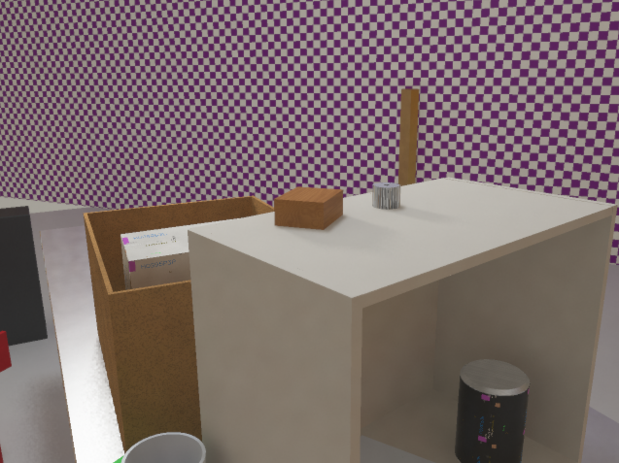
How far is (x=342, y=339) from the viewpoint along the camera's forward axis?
14.26 inches

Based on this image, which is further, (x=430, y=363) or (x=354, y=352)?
(x=430, y=363)

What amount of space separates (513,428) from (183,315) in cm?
38.1

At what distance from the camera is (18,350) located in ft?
7.861

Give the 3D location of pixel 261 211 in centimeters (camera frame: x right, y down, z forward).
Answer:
(-8.5, -3.6, 102.0)

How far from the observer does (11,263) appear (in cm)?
236.2

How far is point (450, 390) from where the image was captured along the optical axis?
783 millimetres

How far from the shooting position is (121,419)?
2.137ft

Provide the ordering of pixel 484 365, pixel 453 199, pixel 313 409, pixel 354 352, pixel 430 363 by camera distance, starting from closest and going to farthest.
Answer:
pixel 354 352 < pixel 313 409 < pixel 453 199 < pixel 484 365 < pixel 430 363

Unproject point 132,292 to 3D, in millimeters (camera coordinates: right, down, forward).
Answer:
(-190, 66, 612)

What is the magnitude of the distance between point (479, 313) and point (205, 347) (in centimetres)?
37.1

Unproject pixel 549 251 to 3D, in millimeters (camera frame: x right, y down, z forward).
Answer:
(267, 23, 634)

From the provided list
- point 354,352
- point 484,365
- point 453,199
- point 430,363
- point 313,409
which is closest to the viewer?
point 354,352

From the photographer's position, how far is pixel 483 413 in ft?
2.005

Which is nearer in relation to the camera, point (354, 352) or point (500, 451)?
point (354, 352)

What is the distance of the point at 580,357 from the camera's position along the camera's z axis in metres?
0.628

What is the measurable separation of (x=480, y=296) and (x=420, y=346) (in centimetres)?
11.0

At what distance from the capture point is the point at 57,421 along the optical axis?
6.256ft

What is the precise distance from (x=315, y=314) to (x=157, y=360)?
12.94 inches

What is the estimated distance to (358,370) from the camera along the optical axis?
1.201ft

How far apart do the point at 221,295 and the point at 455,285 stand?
1.234ft

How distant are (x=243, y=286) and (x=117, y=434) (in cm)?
40.6

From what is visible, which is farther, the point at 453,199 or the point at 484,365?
the point at 484,365
